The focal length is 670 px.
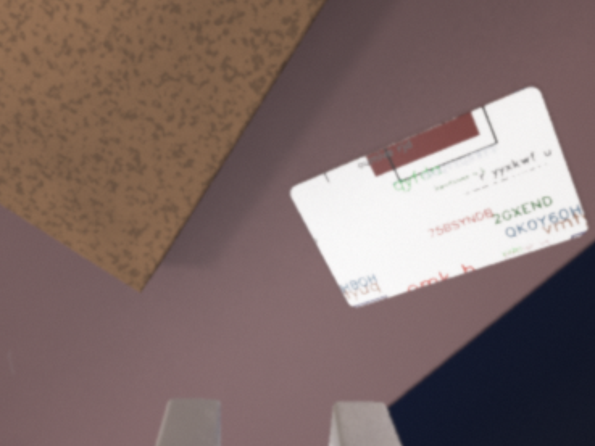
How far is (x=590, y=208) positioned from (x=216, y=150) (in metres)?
0.12

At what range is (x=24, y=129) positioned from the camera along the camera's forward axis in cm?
22.4

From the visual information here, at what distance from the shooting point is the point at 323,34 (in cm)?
21.7

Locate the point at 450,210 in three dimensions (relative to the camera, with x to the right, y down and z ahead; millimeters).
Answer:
(52, -4, 234)

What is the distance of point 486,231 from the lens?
23.5 centimetres

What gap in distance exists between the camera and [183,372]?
0.952ft

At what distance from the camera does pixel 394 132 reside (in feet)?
0.74

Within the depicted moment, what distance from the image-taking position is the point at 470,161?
0.741ft

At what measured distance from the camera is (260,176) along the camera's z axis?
0.24m

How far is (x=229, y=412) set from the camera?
0.30 m

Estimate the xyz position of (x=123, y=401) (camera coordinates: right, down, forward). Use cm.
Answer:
(-8.1, 8.4, 30.5)
